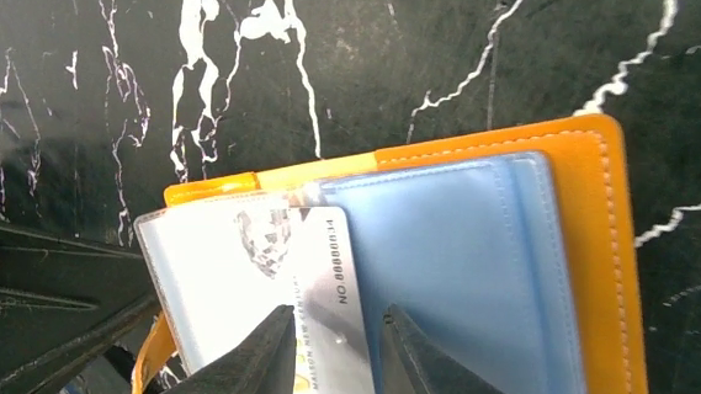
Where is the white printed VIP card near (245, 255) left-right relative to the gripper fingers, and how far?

left 2.7 cm

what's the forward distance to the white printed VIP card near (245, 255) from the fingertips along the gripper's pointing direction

2.1 cm

